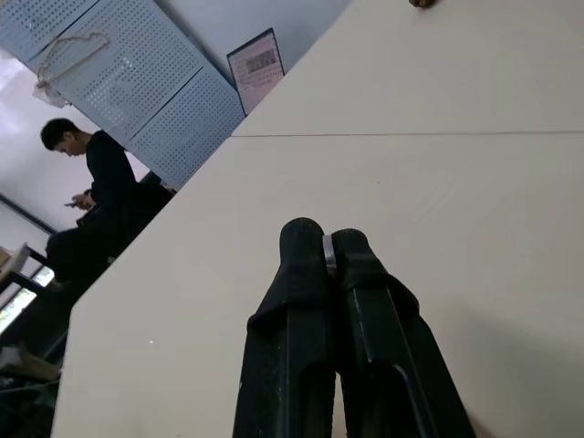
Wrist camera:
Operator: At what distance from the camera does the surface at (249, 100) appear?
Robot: 46.0 in
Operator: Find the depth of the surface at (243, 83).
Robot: 44.8 in
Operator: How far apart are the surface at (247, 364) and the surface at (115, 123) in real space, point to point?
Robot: 59.0 in
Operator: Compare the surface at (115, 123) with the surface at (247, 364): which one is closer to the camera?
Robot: the surface at (247, 364)
